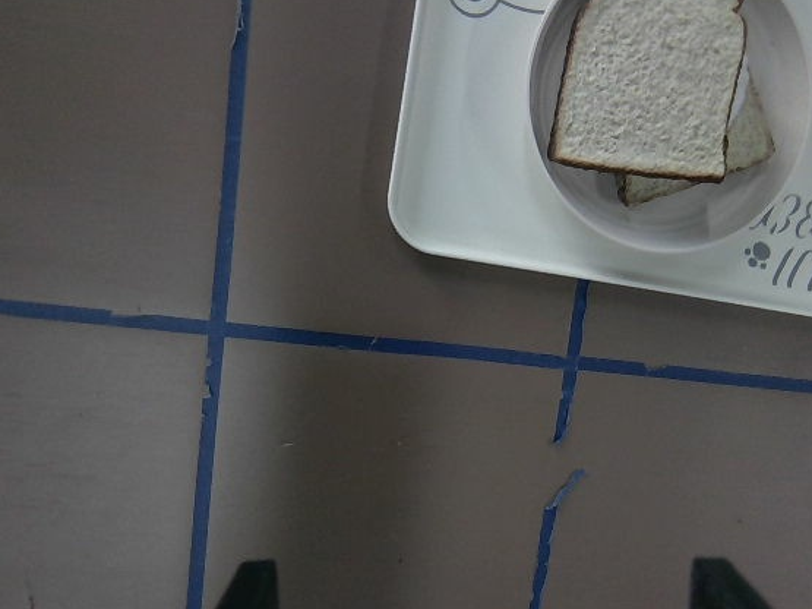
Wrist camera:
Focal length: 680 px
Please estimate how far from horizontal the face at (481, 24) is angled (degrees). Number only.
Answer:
5
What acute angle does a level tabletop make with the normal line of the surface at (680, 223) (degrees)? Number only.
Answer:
64
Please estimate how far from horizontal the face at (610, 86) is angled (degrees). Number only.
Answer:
17
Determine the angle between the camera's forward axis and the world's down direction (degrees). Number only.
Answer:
9
